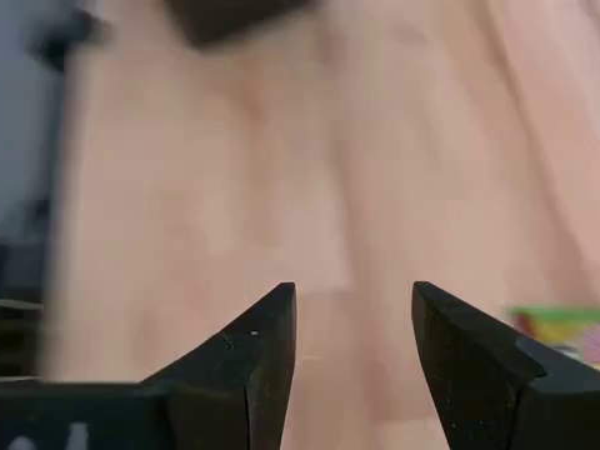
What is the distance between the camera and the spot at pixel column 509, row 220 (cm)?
25.4
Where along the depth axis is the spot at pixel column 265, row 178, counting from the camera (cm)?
28.9
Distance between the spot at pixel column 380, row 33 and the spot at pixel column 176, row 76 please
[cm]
16.7
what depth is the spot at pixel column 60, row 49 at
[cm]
35.6
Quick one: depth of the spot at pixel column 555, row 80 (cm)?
28.5
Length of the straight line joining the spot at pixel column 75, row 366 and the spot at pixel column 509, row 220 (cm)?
29.2
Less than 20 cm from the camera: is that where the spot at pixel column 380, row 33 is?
No.
